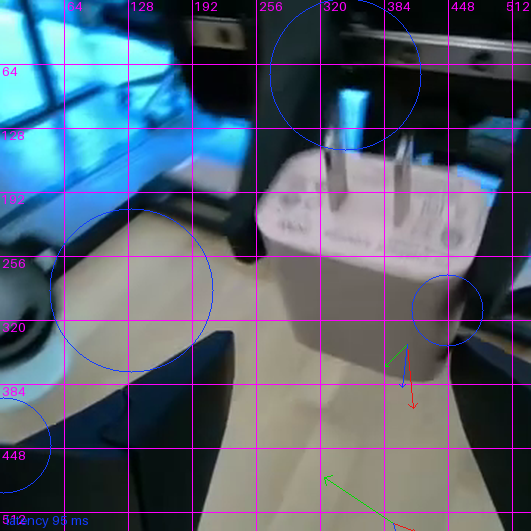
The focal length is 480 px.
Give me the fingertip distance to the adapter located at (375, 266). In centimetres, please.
~3.0 centimeters
